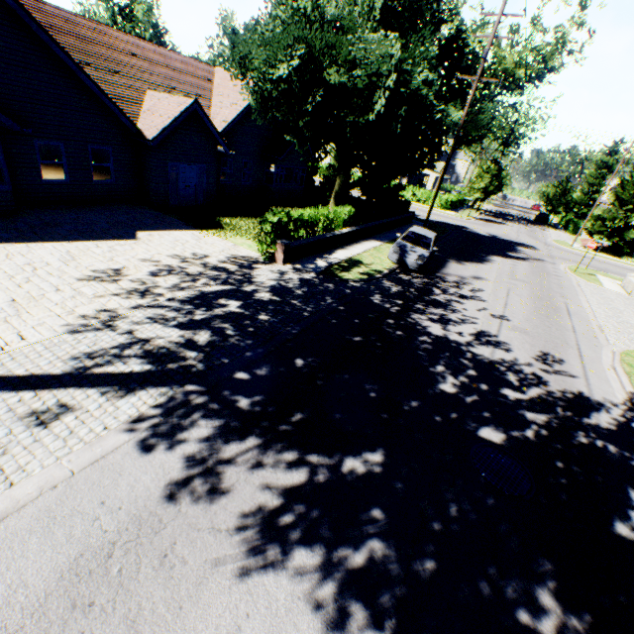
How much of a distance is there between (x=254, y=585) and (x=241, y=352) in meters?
4.62

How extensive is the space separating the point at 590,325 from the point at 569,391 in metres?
7.37

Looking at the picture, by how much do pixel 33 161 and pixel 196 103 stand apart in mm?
7744

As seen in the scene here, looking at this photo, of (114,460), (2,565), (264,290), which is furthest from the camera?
(264,290)

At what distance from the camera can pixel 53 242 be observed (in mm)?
10914

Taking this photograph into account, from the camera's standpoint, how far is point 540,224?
2037 inches

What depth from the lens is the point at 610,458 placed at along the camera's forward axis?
7016mm

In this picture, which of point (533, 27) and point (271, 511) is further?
point (533, 27)

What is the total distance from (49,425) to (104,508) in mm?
1863

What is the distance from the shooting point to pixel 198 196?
67.6ft

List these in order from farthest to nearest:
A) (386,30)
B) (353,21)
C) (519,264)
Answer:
(519,264), (353,21), (386,30)

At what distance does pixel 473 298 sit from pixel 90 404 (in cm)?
1420

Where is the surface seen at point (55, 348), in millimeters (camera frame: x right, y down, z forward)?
(-5413, 647, 6574)

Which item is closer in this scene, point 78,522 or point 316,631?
point 316,631

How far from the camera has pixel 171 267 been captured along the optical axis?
36.0 feet

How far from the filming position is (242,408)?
242 inches

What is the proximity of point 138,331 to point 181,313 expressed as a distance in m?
1.26

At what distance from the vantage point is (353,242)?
60.2 feet

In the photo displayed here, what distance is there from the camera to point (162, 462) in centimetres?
492

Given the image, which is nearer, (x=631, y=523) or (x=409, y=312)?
(x=631, y=523)

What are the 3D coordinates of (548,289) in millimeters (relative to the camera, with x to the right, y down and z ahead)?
(13123, -1546, 17984)

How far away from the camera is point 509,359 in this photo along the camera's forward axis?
395 inches

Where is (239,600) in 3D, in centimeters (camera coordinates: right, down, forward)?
(-90, 329, 367)
